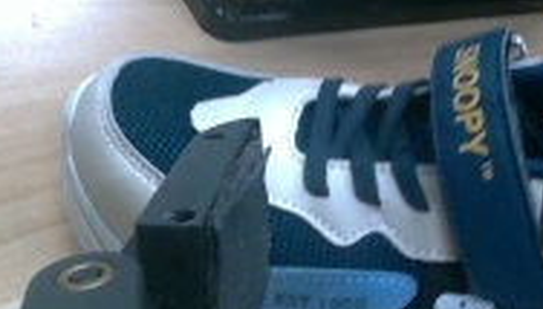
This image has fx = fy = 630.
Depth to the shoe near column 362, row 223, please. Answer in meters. Around 0.175 m.
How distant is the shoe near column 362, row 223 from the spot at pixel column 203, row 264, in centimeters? Around 10.3 cm.
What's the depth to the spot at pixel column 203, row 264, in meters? Around 0.078 m.
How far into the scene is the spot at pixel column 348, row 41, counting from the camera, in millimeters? Around 313 mm.
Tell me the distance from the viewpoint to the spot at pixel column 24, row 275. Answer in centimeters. Around 19.4 cm.
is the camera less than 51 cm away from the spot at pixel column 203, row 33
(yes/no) Yes.
